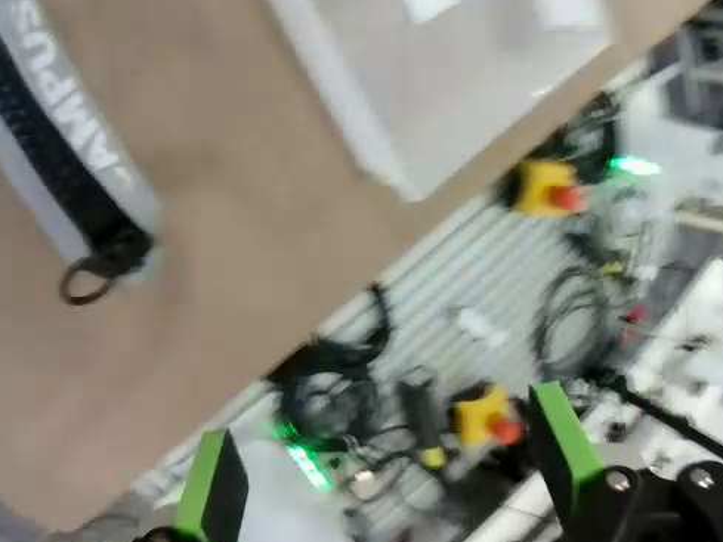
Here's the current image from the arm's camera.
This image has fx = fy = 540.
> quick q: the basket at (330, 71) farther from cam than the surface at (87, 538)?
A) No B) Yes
A
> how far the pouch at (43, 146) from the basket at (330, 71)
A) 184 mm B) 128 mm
A
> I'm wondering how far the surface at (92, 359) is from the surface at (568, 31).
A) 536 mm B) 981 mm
A
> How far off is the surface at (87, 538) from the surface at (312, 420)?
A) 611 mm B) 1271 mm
B
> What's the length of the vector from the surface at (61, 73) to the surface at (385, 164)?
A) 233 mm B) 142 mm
A
